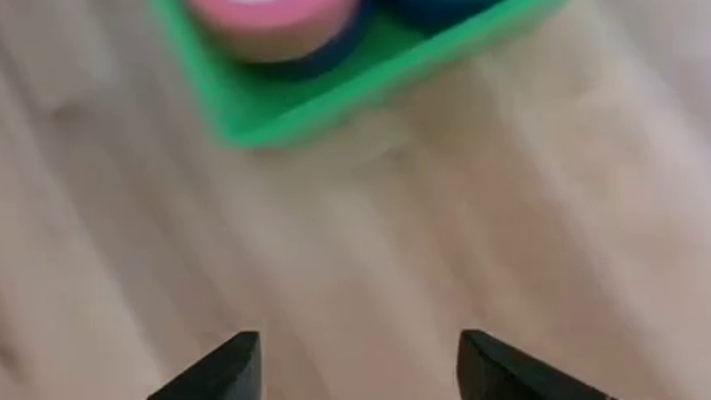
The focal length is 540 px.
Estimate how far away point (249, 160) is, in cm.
21.2
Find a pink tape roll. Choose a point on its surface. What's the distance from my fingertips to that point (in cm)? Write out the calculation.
Where the fingertips would meet: at (367, 352), depth ≈ 10.9 cm
Pink tape roll: at (270, 25), depth ≈ 16.3 cm
Ahead = object depth - fingertip depth = 16.3 - 10.9 = 5.4 cm
Right of the fingertips ≈ -2.4 cm
Down from the fingertips ≈ -9.0 cm
Distance = sqrt(ahead^2 + right^2 + down^2) = sqrt(5.4^2 + (-2.4)^2 + (-9.0)^2) = 10.8 cm
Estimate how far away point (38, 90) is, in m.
0.219
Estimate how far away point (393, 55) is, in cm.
20.9
